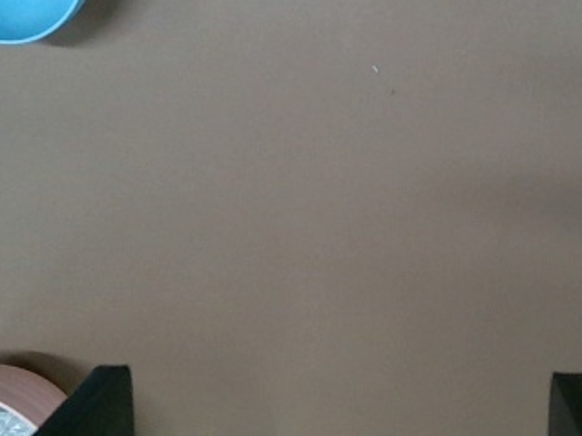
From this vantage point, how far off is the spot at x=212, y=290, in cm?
~63 centimeters
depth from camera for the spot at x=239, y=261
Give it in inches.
~24 inches
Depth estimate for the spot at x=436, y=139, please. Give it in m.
~0.55 meters
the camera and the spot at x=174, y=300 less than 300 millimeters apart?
No
